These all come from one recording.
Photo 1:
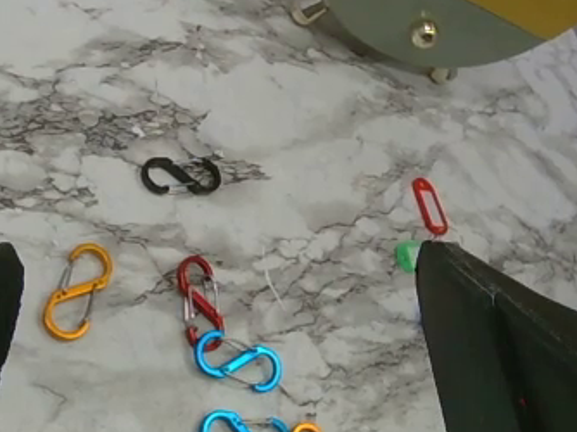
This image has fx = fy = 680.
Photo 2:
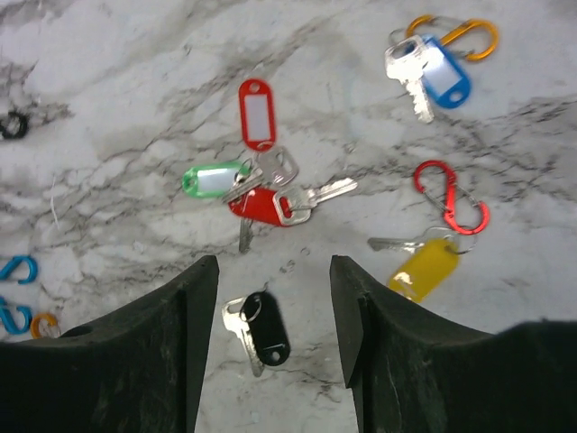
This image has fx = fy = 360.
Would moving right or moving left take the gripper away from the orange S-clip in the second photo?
left
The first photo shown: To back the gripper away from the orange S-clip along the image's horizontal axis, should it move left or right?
right
